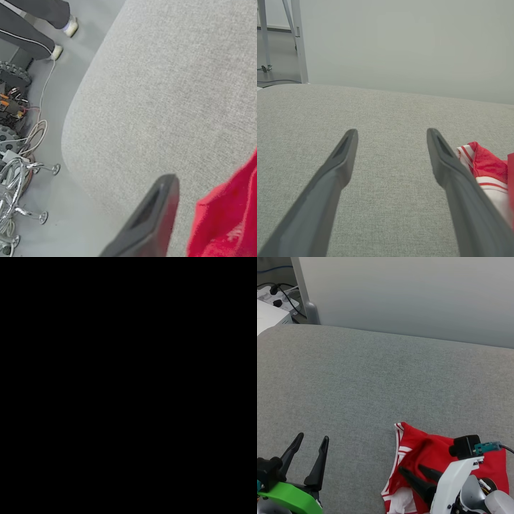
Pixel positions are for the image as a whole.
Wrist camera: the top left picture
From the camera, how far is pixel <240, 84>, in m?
About 0.221 m

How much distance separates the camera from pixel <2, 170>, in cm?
About 206.2 cm

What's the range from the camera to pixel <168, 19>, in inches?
About 13.9 in

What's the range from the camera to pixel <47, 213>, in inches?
About 68.0 in

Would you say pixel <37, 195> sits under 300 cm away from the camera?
Yes

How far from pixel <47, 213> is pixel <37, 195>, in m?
About 0.197 m

